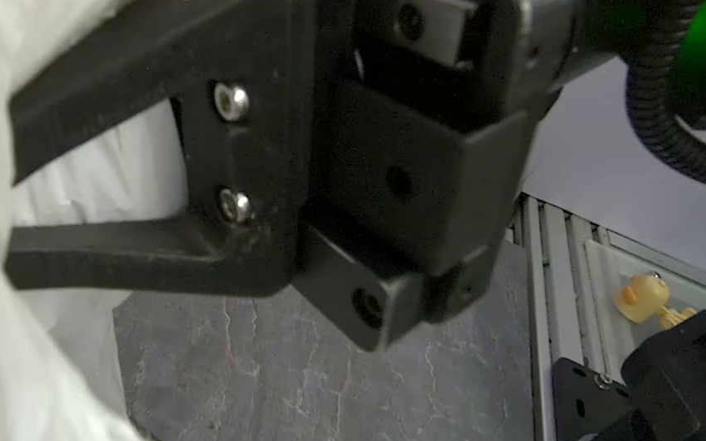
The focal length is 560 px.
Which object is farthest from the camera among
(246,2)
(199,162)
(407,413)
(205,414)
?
(407,413)

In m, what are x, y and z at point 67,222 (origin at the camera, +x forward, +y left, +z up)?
(0.095, 0.052, 0.000)

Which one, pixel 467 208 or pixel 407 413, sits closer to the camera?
pixel 467 208

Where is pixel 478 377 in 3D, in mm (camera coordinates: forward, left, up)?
(490, -90, -114)

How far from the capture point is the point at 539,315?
1.892ft

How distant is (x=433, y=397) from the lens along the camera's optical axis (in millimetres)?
456

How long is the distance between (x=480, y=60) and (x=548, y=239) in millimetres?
600

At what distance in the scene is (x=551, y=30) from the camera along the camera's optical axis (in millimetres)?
92

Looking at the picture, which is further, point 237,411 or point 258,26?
point 237,411

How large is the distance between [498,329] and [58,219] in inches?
18.99

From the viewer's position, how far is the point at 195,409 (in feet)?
1.19

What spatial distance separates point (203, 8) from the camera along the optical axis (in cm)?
8.1

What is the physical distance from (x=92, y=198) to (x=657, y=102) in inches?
5.58

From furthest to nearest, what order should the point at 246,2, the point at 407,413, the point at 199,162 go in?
the point at 407,413
the point at 199,162
the point at 246,2

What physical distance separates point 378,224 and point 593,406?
17.83 inches

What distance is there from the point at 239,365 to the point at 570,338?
1.027 ft

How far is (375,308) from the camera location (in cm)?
11.3

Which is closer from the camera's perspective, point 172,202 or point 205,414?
point 172,202

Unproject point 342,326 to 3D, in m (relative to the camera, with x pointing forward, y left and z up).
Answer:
(0.120, 0.004, -0.020)

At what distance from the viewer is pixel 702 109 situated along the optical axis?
6.64 inches

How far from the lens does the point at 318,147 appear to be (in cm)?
10.9

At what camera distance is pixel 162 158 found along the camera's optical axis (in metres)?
0.10

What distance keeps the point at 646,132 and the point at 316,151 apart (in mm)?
105
